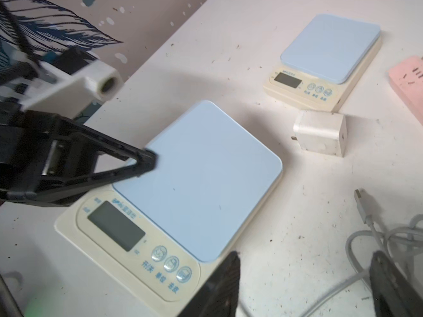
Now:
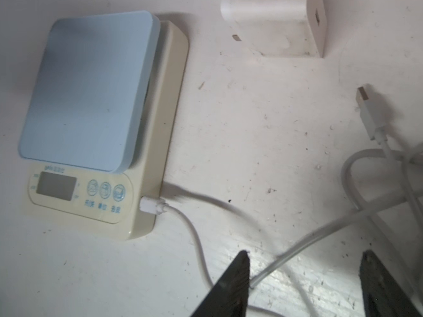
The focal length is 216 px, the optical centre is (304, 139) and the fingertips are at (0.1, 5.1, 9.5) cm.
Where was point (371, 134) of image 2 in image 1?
[363, 219]
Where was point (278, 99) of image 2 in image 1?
[312, 178]
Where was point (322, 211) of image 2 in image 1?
[334, 257]
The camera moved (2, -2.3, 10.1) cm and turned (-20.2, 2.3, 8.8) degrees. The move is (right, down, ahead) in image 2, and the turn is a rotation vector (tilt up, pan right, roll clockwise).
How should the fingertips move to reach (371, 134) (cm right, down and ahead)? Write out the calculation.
Match in image 1: (363, 219)
Lens distortion: small, but non-square pixels can throw off triangulation
Estimated depth ≈ 14.2 cm
Right of the camera = (x - centre x) · depth / focal length = (371 - 304) · 14.2 / 216 = 4.4 cm
Down from the camera = (y - centre y) · depth / focal length = (134 - 139) · 14.2 / 216 = -0.3 cm
From the fingertips = (right, down, depth) - fingertips = (4.4, -0.3, 14.2) - (0.1, 5.1, 9.5) = (4.3, -5.4, 4.7) cm
Between the fingers? no
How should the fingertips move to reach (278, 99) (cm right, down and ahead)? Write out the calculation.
Match in image 1: (312, 178)
Lens distortion: small
Without the rotation = (312, 178) rotated by (20.2, -2.3, -8.8) degrees = (303, 100)
Disparity in x = 303 - 278 = 25 px
Pixels from centre = 303 - 304 = -1 px
Depth = (focal length · move right - pixels from centre · move ahead) / disparity = (216 · 2 - (-1) · 10.1) / 25 = (432 - (-10.1)) / 25 = 442.1 / 25 = 17.7 cm
Right of the camera ≈ -2.1 cm
Down from the camera ≈ -3.0 cm
From the fingertips = (right, down, depth) - fingertips = (-2.1, -3.0, 17.7) - (0.1, 5.1, 9.5) = (-2.2, -8.1, 8.2) cm
Between the fingers? no
